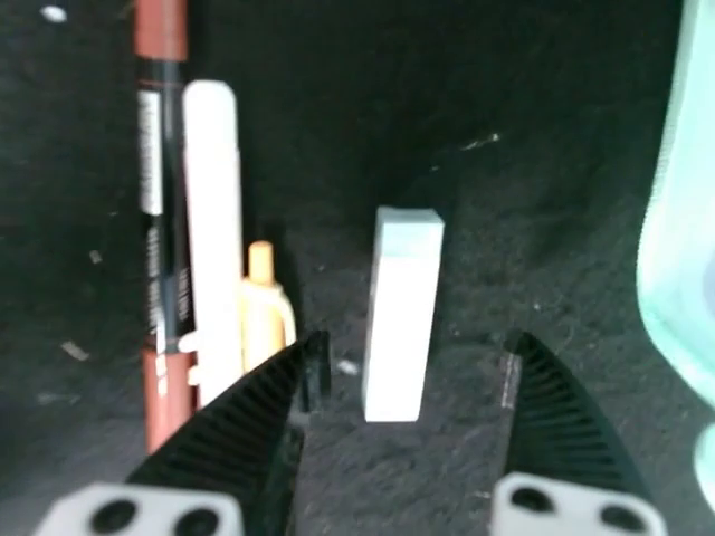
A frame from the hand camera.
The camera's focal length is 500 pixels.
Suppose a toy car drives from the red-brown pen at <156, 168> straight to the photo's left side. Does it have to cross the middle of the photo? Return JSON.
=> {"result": "no"}
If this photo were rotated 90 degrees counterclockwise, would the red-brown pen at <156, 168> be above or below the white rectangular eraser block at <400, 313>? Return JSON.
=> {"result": "below"}
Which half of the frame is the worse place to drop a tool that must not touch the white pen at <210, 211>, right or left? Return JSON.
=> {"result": "left"}
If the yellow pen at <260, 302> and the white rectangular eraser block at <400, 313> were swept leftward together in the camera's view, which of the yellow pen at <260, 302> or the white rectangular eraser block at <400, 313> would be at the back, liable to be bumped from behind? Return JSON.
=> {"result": "the white rectangular eraser block"}
